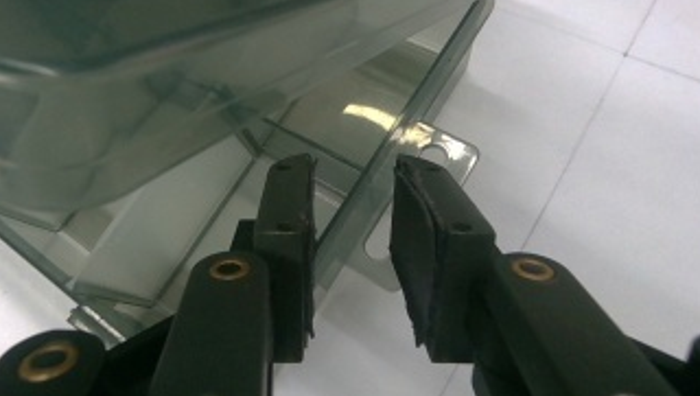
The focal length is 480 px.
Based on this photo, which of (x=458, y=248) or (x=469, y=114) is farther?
(x=469, y=114)

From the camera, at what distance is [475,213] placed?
7.8 cm

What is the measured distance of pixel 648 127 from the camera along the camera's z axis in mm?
152

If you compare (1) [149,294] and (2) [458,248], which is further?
(1) [149,294]

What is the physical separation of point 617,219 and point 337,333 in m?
0.089

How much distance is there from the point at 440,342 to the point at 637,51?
13.3 cm

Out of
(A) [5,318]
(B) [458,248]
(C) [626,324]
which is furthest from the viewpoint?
(A) [5,318]

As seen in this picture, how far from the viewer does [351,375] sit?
0.140 metres

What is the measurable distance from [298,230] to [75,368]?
3.4cm

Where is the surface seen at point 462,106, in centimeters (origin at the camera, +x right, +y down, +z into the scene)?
(3.7, -3.1, 16.1)

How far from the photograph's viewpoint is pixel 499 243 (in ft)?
0.480

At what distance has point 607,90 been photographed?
157 millimetres

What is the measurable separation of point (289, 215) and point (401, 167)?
29 millimetres

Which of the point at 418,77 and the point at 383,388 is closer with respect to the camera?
the point at 383,388

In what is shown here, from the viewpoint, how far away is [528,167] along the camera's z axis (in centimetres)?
15.2

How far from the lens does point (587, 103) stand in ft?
0.514

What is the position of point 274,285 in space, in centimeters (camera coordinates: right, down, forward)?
(-1.2, 1.3, 7.3)

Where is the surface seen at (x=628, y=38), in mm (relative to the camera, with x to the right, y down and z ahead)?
(92, -53, 162)

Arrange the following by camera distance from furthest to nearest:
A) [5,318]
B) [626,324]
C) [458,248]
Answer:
1. [5,318]
2. [626,324]
3. [458,248]

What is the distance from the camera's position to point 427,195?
0.274 feet

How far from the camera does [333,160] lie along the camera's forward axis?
6.22 inches

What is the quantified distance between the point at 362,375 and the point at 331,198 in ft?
0.177

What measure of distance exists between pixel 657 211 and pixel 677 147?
2.2cm
